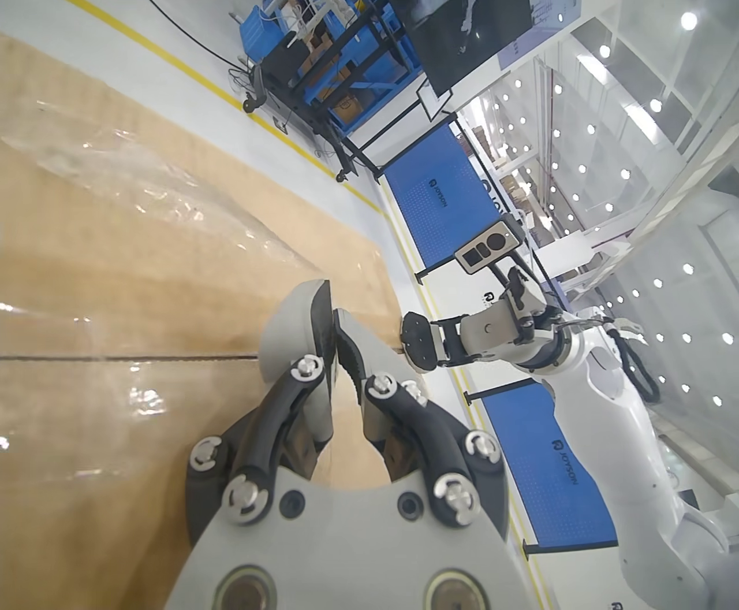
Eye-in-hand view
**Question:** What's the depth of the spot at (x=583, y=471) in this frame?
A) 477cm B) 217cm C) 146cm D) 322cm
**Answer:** B)

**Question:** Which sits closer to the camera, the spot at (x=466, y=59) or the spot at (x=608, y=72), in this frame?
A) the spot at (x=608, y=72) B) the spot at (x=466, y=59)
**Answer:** B)

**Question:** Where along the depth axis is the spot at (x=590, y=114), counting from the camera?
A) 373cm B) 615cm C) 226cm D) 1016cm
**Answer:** A)

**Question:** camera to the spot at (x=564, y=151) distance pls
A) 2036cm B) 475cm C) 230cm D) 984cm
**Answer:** B)

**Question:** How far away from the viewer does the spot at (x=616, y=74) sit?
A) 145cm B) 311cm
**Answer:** B)

